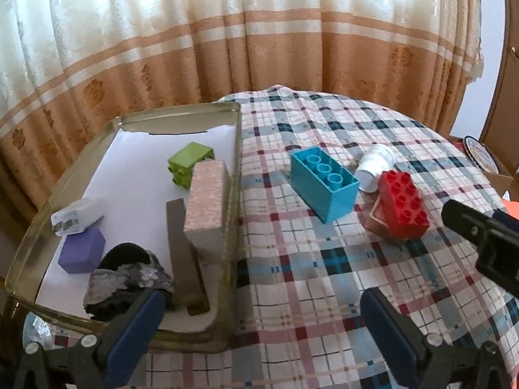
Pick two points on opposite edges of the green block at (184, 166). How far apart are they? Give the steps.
Real span: about 4.8 cm
Edges: (173, 180), (203, 144)
Span in pixels = sqrt((203 - 173)^2 + (180 - 144)^2) = 47 px
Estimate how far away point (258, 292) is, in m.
0.17
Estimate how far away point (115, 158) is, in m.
0.27
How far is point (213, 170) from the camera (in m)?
0.19
